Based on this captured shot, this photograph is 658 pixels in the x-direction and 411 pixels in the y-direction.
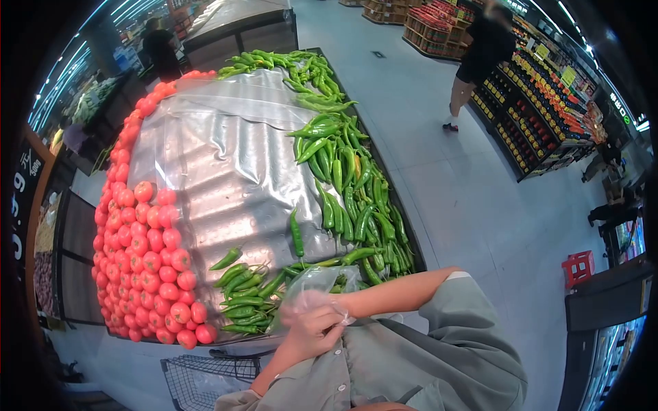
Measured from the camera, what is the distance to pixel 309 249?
60.9 centimetres

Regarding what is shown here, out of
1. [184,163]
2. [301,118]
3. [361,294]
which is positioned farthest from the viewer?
[301,118]

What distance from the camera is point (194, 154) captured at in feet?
1.758

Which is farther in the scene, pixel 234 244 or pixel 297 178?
pixel 297 178

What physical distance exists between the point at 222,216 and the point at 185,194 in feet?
0.510

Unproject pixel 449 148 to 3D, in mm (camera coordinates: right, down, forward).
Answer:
(1232, -724, 2004)

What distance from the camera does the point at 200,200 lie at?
54.9 centimetres

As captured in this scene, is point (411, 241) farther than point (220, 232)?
Yes

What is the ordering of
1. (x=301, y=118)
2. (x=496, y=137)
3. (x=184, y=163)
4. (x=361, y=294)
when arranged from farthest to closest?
1. (x=496, y=137)
2. (x=301, y=118)
3. (x=184, y=163)
4. (x=361, y=294)

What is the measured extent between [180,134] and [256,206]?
1.216ft

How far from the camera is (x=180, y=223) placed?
20.49 inches

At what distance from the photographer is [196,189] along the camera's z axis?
0.544 m

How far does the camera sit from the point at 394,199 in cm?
73.9

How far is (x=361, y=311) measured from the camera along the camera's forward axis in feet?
1.207

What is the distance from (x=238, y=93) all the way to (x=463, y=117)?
8.305 ft

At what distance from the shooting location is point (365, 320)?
43.2 cm

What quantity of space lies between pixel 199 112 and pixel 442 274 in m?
0.827

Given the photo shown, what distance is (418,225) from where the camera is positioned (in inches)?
68.22

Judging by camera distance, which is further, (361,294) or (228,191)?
(228,191)

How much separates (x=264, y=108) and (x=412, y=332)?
2.741 ft

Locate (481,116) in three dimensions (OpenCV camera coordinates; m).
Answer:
(1.958, -1.319, 2.145)

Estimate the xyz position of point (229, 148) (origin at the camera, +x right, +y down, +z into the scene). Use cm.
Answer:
(-32.6, -20.0, 56.4)

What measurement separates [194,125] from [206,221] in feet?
1.031
